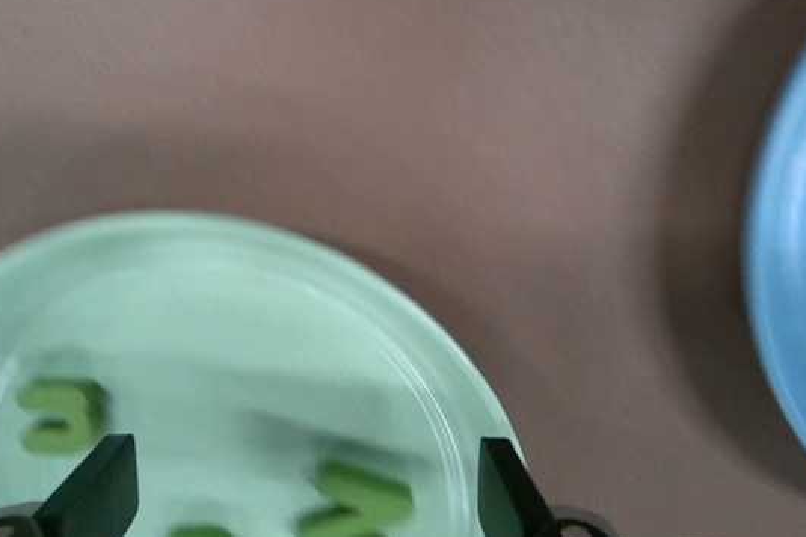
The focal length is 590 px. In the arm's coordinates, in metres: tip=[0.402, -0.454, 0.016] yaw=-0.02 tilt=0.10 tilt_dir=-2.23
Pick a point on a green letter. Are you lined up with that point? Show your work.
Green letter: pixel (344, 533)
Going straight down, the gripper lands at: (314, 439)
Error right in the image ≈ 0.010 m
Error up in the image ≈ -0.030 m
Image right, in the arm's axes = (cos(yaw), sin(yaw)) = (cos(-0.02), sin(-0.02)) = (1.000, -0.020)
Image up, in the arm's axes = (-sin(yaw), cos(yaw)) = (0.020, 1.000)
Move = error right × image right + error up × image up = 0.010 × (1.000, -0.020) + (-0.030) × (0.020, 1.000) = (0.009, -0.030) m
New position = tip + move = (0.402, -0.454) + (0.009, -0.030) = (0.411, -0.484) m
Distance to move = √(0.009² + (-0.030)²) = 0.031 m
Lined up (within 0.02 m)? 0.031 ≥ 0.02, so no
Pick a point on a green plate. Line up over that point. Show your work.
Green plate: pixel (257, 359)
Going straight down, the gripper lands at: (314, 439)
Error right in the image ≈ -0.017 m
Error up in the image ≈ 0.026 m
Image right, in the arm's axes = (cos(yaw), sin(yaw)) = (cos(-0.02), sin(-0.02)) = (1.000, -0.020)
Image up, in the arm's axes = (-sin(yaw), cos(yaw)) = (0.020, 1.000)
Move = error right × image right + error up × image up = -0.017 × (1.000, -0.020) + 0.026 × (0.020, 1.000) = (-0.016, 0.026) m
New position = tip + move = (0.402, -0.454) + (-0.016, 0.026) = (0.386, -0.428) m
Distance to move = √((-0.016)² + 0.026²) = 0.031 m
Lined up to begin with (within 0.02 m)? 0.031 ≥ 0.02, so no
